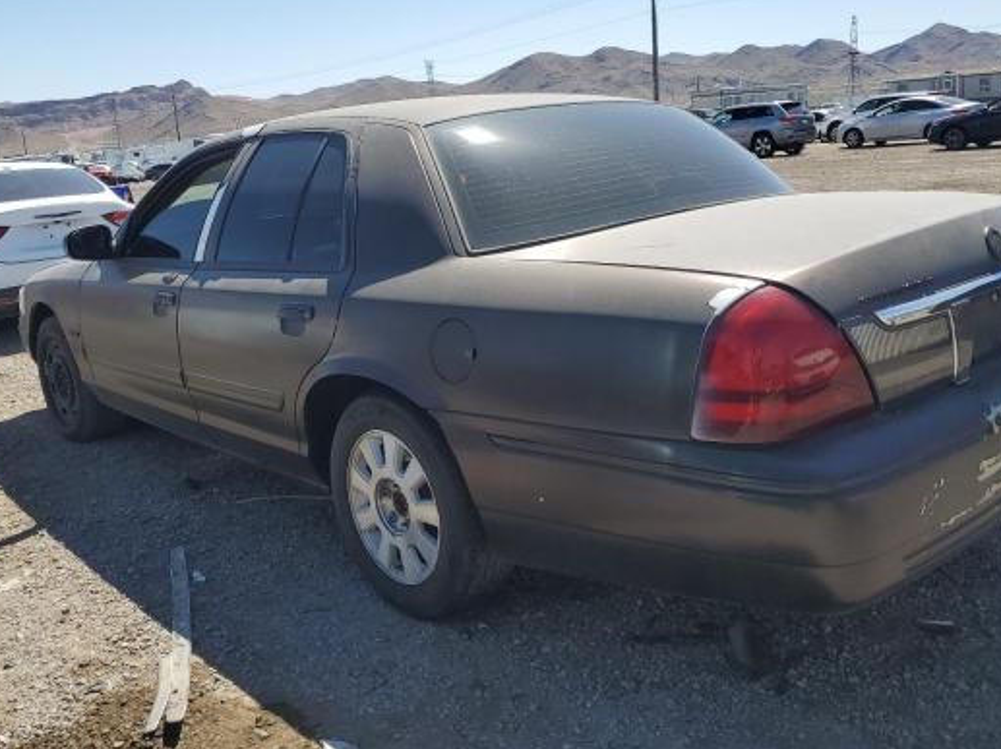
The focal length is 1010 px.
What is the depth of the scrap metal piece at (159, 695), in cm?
302.8
